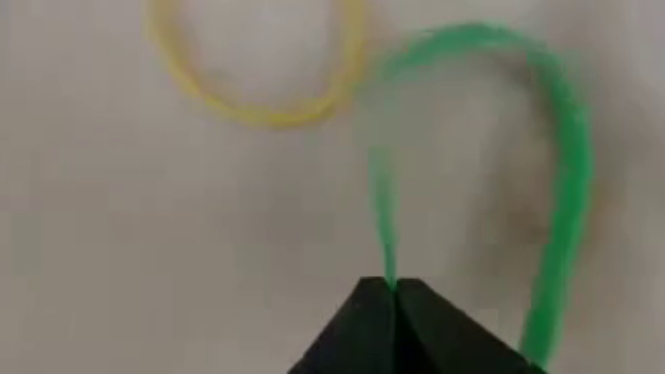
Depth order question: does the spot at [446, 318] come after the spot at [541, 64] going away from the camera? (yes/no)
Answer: No.
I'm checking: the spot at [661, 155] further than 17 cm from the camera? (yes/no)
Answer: No.
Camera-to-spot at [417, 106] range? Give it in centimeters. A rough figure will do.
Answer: 12 cm.
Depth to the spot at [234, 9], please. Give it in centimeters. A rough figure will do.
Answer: 12 cm.
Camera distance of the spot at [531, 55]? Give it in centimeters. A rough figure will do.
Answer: 12 cm.
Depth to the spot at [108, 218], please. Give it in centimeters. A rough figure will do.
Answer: 12 cm.
